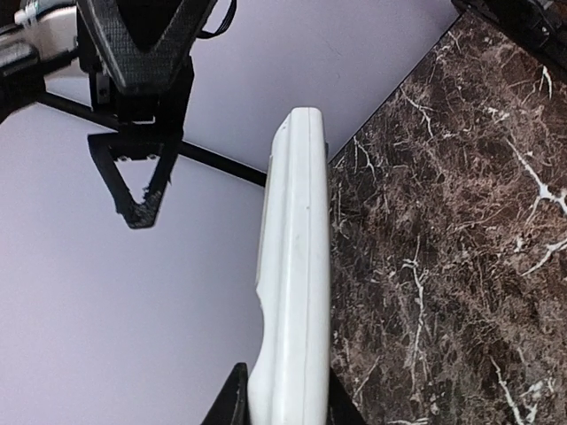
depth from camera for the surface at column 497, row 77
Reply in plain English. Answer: Measured from the camera, the surface at column 497, row 77 is 34.9 centimeters away.
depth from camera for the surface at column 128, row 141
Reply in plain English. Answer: Measured from the camera, the surface at column 128, row 141 is 17.8 centimeters away.
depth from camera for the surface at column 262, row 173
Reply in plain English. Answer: Measured from the camera, the surface at column 262, row 173 is 96.3 centimeters away.
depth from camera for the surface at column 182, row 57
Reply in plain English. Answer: Measured from the camera, the surface at column 182, row 57 is 8.4 centimeters away.
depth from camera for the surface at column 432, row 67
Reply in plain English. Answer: Measured from the camera, the surface at column 432, row 67 is 50.5 centimeters away.
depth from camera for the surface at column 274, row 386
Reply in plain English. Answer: Measured from the camera, the surface at column 274, row 386 is 6.3 centimeters away.
